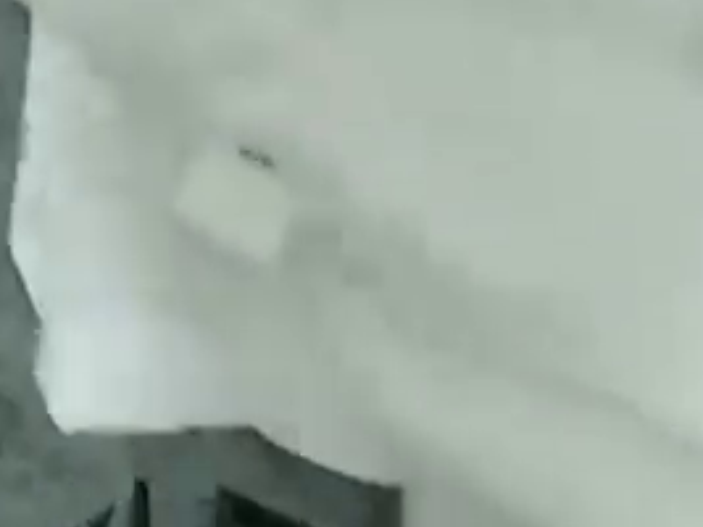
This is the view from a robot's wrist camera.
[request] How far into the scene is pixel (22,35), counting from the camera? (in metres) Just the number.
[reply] 0.167
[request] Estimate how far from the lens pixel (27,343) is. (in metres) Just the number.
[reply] 0.179
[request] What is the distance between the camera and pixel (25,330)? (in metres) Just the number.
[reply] 0.178
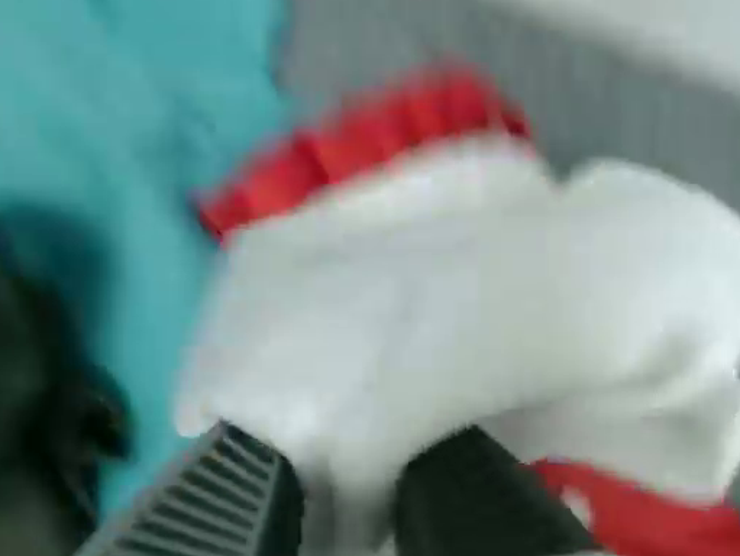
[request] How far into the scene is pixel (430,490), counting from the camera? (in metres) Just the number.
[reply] 0.093
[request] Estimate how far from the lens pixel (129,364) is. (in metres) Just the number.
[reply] 0.271
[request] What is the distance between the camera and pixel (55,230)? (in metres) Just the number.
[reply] 0.276
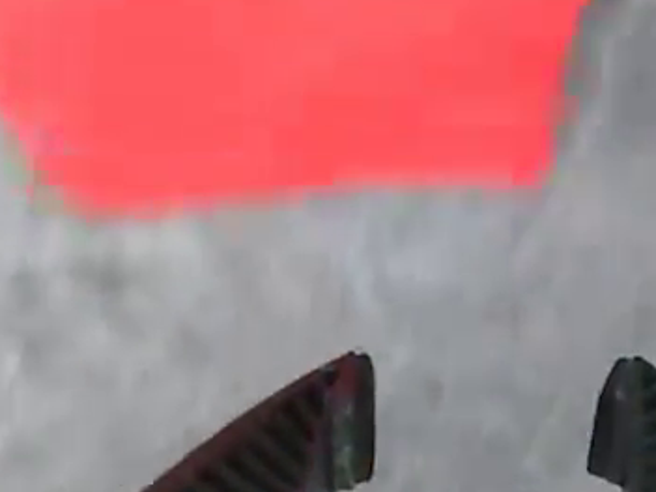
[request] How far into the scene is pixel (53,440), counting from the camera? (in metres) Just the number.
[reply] 0.222
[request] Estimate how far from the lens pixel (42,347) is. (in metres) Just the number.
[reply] 0.212
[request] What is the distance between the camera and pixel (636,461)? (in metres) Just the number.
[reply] 0.101
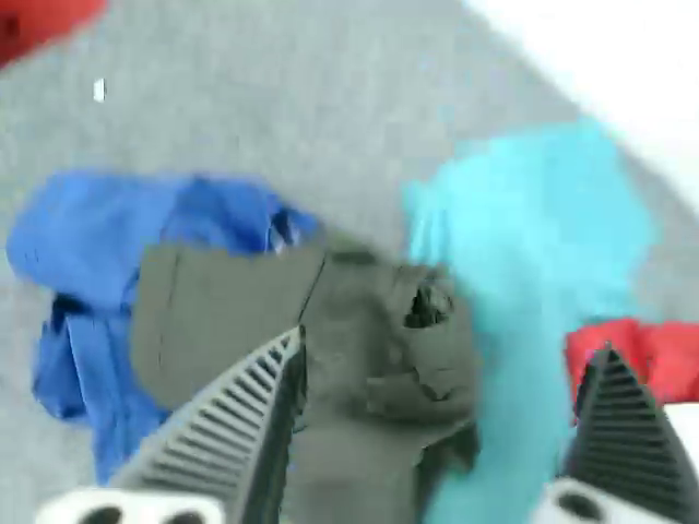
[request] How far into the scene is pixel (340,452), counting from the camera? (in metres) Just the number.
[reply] 0.259
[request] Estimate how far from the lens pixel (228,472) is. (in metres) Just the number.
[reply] 0.082
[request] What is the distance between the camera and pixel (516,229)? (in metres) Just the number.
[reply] 0.342
